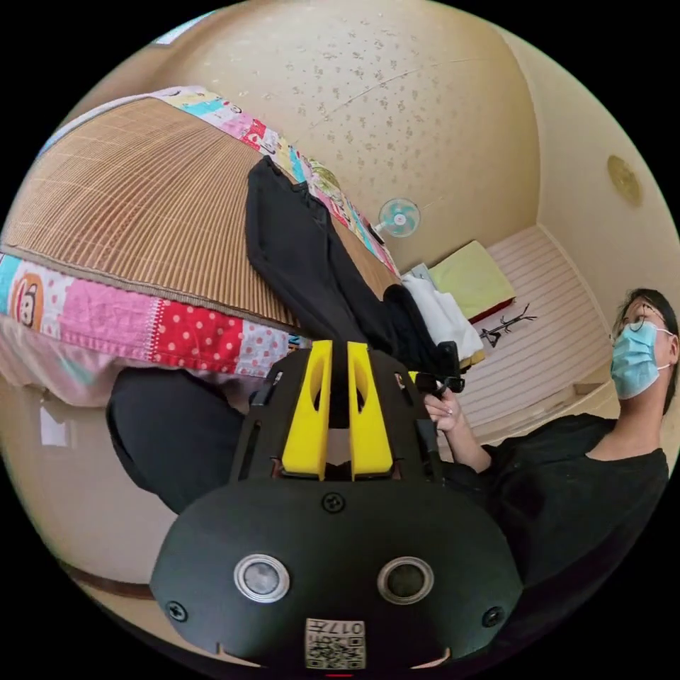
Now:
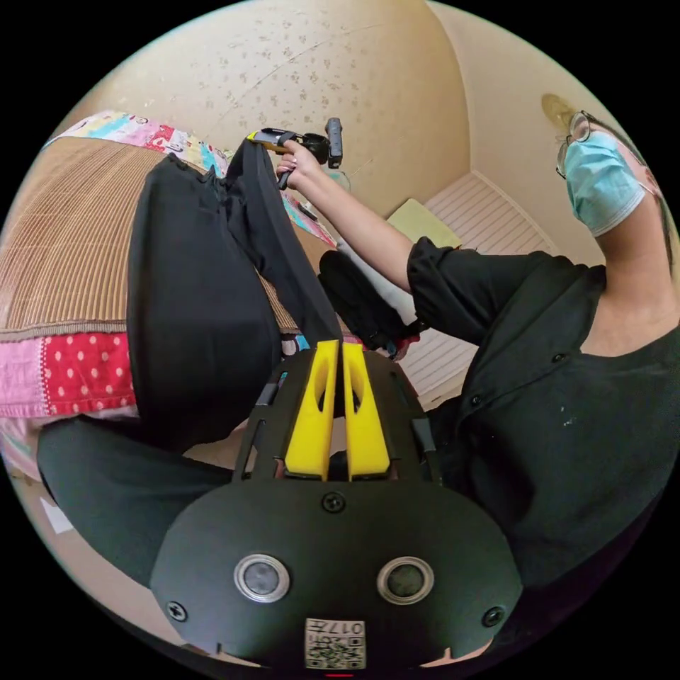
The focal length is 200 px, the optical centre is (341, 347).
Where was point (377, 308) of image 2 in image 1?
[424, 345]
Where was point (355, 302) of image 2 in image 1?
[406, 334]
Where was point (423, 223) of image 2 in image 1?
[482, 267]
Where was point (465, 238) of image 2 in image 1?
[521, 290]
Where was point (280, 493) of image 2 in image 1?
on the gripper
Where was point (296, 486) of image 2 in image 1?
on the gripper
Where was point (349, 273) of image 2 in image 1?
[407, 308]
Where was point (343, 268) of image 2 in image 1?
[403, 302]
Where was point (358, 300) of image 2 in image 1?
[409, 334]
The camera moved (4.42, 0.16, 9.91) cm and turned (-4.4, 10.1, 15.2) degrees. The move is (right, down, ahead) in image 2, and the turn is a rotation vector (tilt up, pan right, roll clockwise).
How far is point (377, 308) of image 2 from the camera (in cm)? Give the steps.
In image 1: (424, 345)
Lens distortion: small
With the camera's turn undone = (424, 345) rotated by (4.4, -10.1, -15.2) degrees = (381, 314)
Parallax in y = 314 − 308 = 6 px, too small to triangulate
Depth by eye ≈ 70.5 cm
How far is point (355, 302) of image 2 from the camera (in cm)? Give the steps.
In image 1: (406, 334)
Lens distortion: small
With the camera's turn undone = (406, 334) rotated by (4.4, -10.1, -15.2) degrees = (362, 308)
Parallax in x = 362 − 355 = 7 px, too small to triangulate
Depth by eye ≈ 71.6 cm
